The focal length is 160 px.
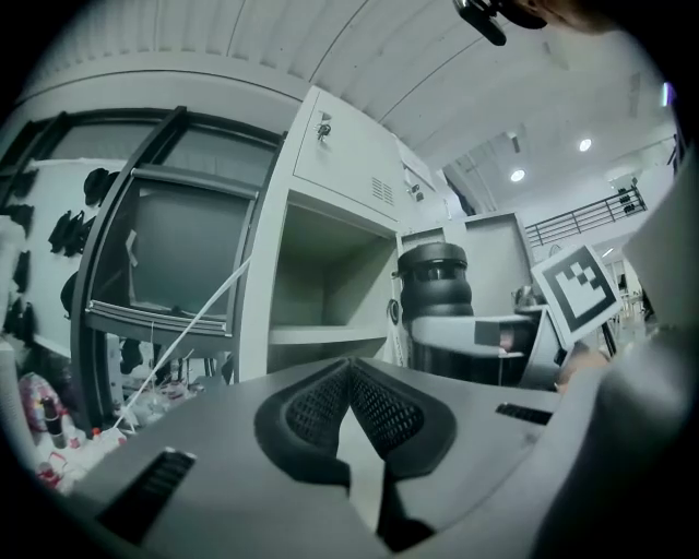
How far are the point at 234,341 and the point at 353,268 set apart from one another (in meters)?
0.73

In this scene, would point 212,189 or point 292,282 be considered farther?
point 212,189

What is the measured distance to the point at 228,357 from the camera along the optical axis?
72.8 cm

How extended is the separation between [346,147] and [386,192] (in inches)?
5.90

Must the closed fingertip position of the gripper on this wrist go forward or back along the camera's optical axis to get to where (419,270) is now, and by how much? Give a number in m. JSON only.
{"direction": "forward", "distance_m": 0.059}

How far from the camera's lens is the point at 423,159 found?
5.284ft

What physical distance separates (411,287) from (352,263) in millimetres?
384

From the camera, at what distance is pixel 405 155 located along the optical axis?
542 mm

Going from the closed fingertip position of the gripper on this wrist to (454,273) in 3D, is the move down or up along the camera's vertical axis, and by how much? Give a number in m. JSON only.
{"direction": "up", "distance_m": 0.058}

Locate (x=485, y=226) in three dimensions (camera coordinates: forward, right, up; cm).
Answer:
(27.6, 28.1, 10.6)

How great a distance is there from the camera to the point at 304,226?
0.36 m

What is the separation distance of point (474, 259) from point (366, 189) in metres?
0.28

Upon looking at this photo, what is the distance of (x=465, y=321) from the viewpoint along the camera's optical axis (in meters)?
0.12

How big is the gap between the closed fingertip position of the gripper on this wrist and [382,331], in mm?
280

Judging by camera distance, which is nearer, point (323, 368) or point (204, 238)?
point (323, 368)

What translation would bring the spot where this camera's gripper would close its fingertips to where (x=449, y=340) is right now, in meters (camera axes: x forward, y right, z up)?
(0.015, 0.078, -0.001)

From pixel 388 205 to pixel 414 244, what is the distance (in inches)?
4.51

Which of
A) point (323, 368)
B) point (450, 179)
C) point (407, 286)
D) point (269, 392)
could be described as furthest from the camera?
point (450, 179)

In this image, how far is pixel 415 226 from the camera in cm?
43.7

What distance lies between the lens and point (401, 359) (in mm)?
326

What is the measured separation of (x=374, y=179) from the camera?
0.37 m

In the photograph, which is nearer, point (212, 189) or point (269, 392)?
point (269, 392)

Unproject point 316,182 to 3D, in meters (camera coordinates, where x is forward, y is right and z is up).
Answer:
(0.271, -0.060, 0.172)

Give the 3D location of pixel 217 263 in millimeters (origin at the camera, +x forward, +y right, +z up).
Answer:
(821, -774, 84)

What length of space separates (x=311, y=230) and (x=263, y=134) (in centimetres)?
154.3

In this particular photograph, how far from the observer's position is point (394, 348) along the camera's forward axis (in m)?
0.35

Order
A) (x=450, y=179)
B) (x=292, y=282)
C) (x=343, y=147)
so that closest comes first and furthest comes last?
(x=343, y=147) < (x=292, y=282) < (x=450, y=179)
